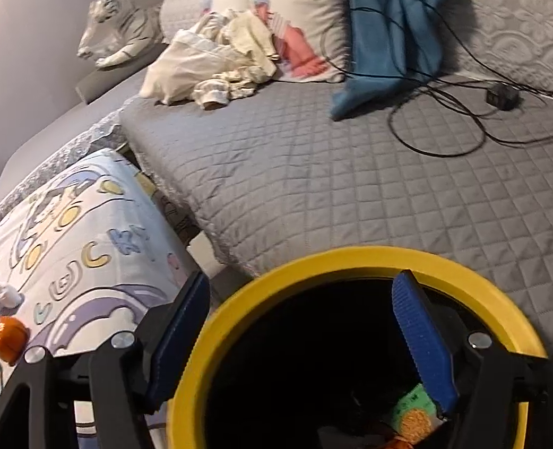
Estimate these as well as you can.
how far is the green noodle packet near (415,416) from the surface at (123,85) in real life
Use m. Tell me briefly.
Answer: Around 2.036 m, point to point.
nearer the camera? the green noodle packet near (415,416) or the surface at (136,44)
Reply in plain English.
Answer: The green noodle packet near (415,416), by the look of it.
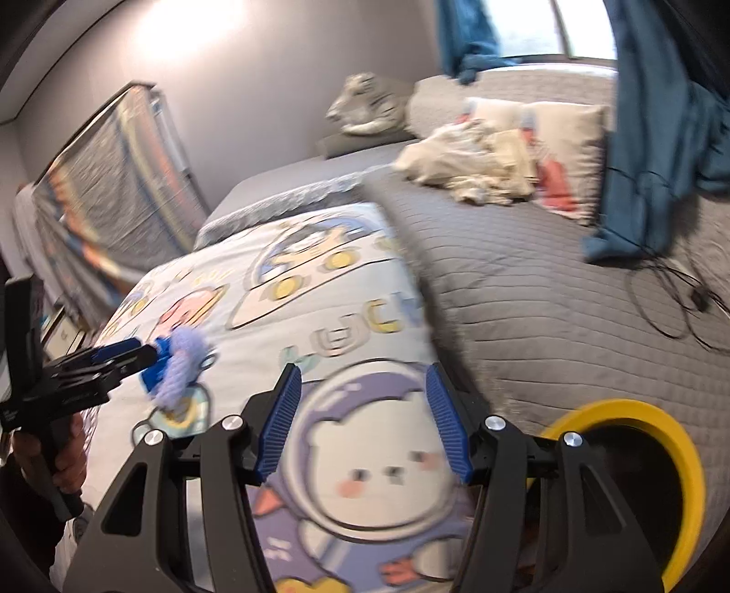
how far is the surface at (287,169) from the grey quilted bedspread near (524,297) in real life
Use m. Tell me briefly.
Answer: Around 1.979 m, point to point.
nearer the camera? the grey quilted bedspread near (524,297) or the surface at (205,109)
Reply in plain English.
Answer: The grey quilted bedspread near (524,297), by the look of it.
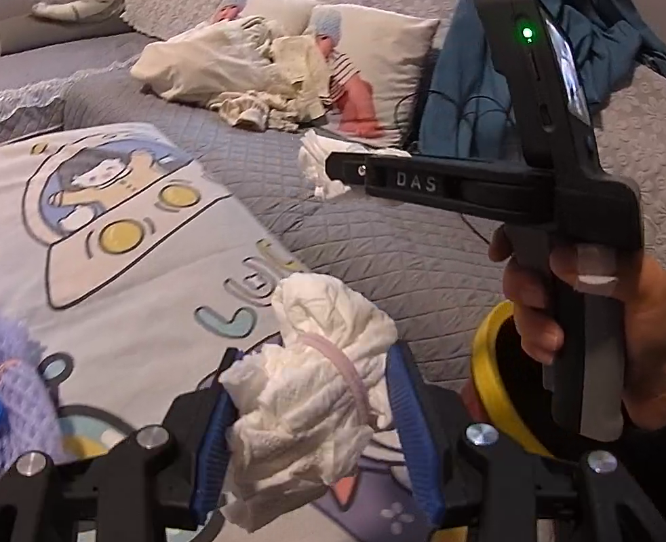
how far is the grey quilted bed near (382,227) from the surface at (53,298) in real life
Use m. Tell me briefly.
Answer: Around 0.523 m, point to point.
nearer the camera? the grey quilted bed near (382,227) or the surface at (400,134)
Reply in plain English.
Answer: The grey quilted bed near (382,227), by the look of it.
